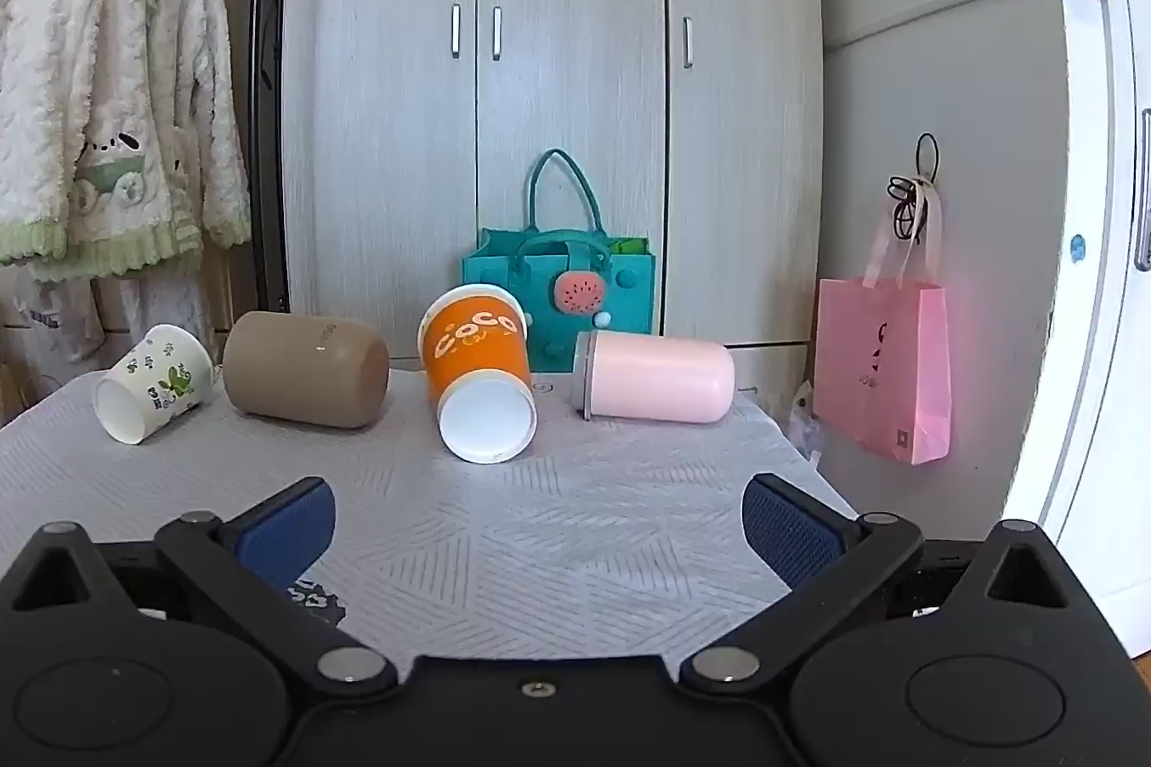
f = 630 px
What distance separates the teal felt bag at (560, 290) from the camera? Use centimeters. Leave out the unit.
95.8
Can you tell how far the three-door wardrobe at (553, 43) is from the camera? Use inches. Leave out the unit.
42.1
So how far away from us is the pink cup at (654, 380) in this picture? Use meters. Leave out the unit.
0.443
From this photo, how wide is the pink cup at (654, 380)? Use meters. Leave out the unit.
0.062
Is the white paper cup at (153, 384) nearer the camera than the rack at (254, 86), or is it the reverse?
white paper cup
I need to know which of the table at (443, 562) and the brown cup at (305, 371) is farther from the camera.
brown cup
